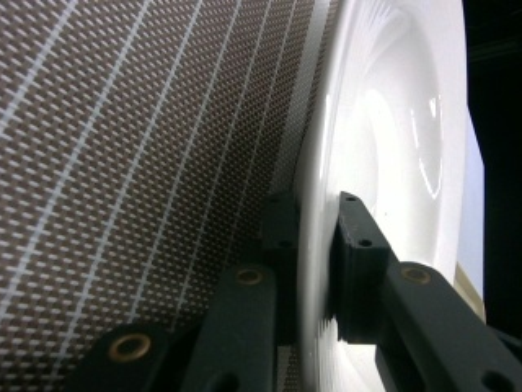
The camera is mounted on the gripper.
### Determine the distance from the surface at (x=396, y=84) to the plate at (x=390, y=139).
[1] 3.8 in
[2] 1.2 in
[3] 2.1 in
[2]

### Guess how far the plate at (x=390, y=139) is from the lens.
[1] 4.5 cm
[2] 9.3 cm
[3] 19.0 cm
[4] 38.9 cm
[3]

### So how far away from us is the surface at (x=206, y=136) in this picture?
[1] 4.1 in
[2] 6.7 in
[1]

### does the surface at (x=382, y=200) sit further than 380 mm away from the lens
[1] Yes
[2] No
[2]

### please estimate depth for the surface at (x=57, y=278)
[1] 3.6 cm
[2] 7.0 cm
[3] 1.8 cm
[2]

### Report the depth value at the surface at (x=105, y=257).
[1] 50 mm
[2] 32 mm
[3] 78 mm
[3]

